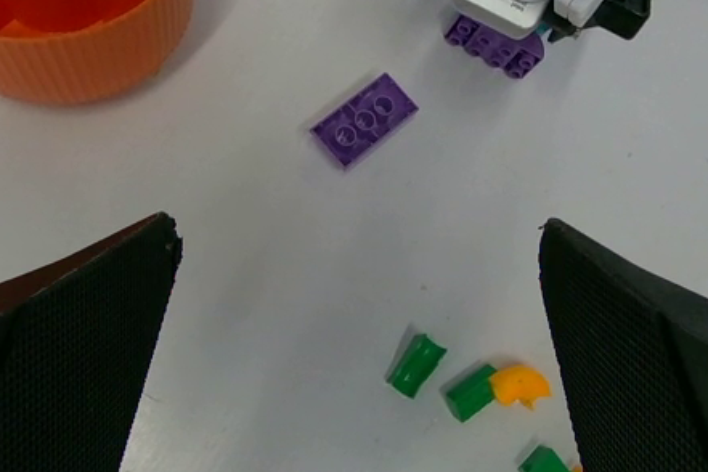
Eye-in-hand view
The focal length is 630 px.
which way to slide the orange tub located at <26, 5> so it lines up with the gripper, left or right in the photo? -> right
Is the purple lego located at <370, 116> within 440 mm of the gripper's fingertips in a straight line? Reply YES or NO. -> YES
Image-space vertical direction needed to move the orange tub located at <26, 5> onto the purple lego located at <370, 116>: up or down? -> down
